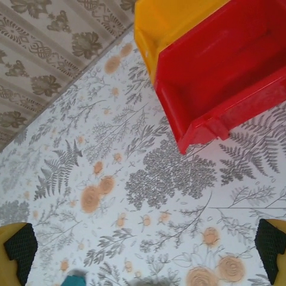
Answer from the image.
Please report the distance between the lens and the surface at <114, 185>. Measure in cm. The surface at <114, 185> sits about 38.4 centimetres away.
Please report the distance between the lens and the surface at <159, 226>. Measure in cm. The surface at <159, 226> sits about 32.1 centimetres away.
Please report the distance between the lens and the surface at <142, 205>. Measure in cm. The surface at <142, 205> sits about 34.5 centimetres away.
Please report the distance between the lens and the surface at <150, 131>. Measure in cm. The surface at <150, 131> sits about 37.4 centimetres away.
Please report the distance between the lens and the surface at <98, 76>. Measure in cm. The surface at <98, 76> sits about 48.5 centimetres away.
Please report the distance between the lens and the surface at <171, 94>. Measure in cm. The surface at <171, 94> sits about 32.6 centimetres away.
